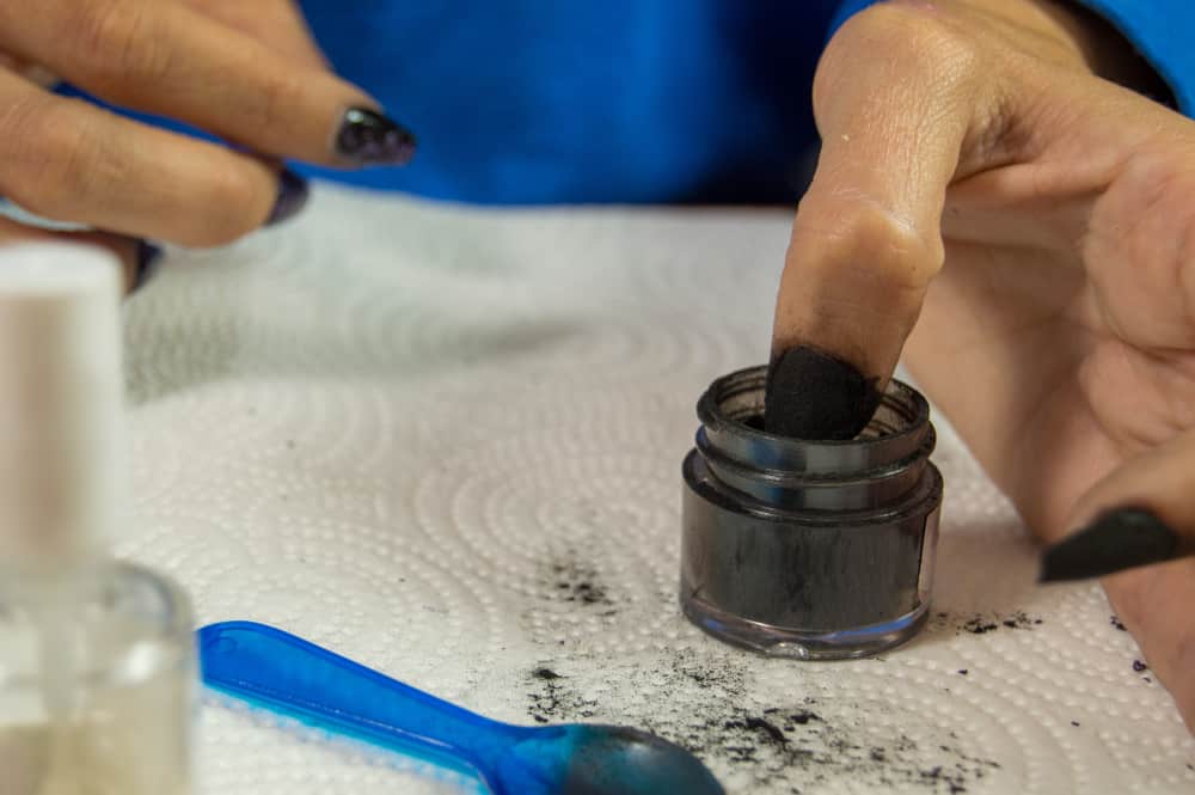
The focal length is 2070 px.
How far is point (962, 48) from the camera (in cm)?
25.9
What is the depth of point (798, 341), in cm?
24.8
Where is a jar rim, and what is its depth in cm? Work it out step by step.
Position in the image: (759, 381)
Edge pixels: (697, 403), (929, 422)
Apparent size = √((929 - 697)² + (422 - 403)²) = 233 px
Real size ≈ 3.0 cm
Depth = focal length · real size / apparent size = 2070 · 3.0 / 233 = 26.7 cm
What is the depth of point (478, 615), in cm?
26.7
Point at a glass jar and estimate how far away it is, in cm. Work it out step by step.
Position in the image: (809, 526)
Edge pixels: (682, 471), (931, 581)
Apparent size = √((931 - 682)² + (581 - 471)²) = 272 px
Real size ≈ 3.3 cm
Depth = focal length · real size / apparent size = 2070 · 3.3 / 272 = 25.1 cm
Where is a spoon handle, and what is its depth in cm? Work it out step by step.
Position in the image: (344, 696)
Edge pixels: (198, 643), (495, 751)
Apparent size = √((495 - 198)² + (751 - 643)²) = 316 px
Real size ≈ 3.6 cm
Depth = focal length · real size / apparent size = 2070 · 3.6 / 316 = 23.6 cm
